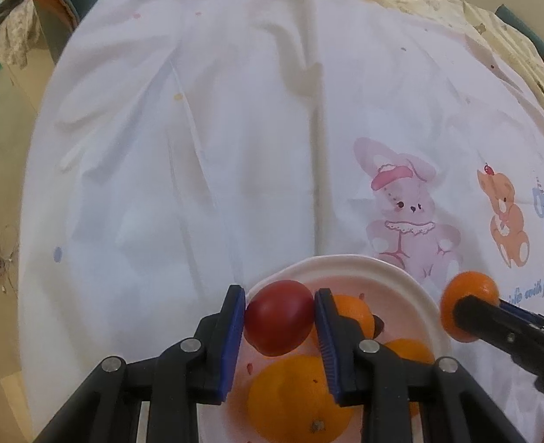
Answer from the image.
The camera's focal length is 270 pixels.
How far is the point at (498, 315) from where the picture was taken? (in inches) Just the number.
3.6
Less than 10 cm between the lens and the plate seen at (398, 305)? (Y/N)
N.
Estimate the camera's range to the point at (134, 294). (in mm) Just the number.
149
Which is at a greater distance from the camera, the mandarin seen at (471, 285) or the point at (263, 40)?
point at (263, 40)
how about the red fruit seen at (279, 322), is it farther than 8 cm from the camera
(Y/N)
Y.
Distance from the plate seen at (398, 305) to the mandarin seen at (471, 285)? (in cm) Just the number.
7.7
